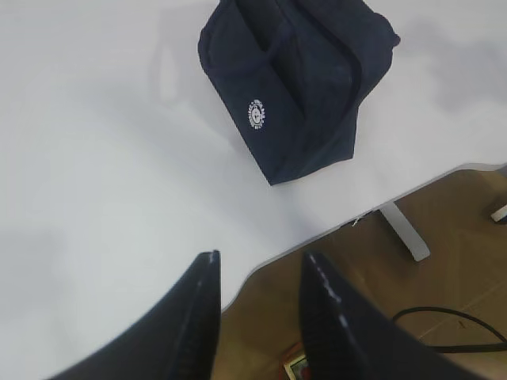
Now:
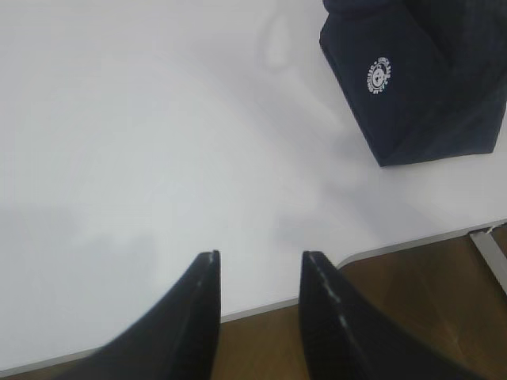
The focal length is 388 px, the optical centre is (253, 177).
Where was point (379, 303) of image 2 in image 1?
[283, 299]
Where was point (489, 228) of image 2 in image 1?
[355, 220]
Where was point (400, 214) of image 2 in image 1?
[290, 222]
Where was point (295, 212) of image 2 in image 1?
[207, 238]
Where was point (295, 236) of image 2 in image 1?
hidden
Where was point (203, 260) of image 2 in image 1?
on the gripper
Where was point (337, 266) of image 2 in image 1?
[247, 277]
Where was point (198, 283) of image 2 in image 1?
on the gripper
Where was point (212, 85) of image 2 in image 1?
[112, 129]
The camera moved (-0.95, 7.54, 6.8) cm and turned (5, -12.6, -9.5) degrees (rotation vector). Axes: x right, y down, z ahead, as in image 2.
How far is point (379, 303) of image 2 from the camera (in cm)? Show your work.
Same point in image 1: (283, 299)
Lens distortion: small
Corrected for the turn = (283, 299) rotated by (-5, 12.6, 9.5) degrees = (348, 354)
Disparity in y = 354 − 303 = 51 px
Pixels from centre = 354 − 177 = 177 px
Depth = (focal length × move down − pixels from centre × move ahead) ÷ disparity = (388 × 7.54 − 177 × 6.8) ÷ 51 = (2925.52 − 1203.6) ÷ 51 = 1721.92 ÷ 51 = 33.8 cm
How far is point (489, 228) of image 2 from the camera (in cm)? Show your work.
Same point in image 1: (355, 220)
Lens distortion: small
Corrected for the turn = (355, 220) rotated by (-5, 12.6, 9.5) degrees = (443, 286)
Disparity in y = 286 − 228 = 58 px
Pixels from centre = 286 − 177 = 109 px
Depth = (focal length × move down − pixels from centre × move ahead) ÷ disparity = (388 × 7.54 − 109 × 6.8) ÷ 58 = (2925.52 − 741.2) ÷ 58 = 2184.32 ÷ 58 = 37.7 cm
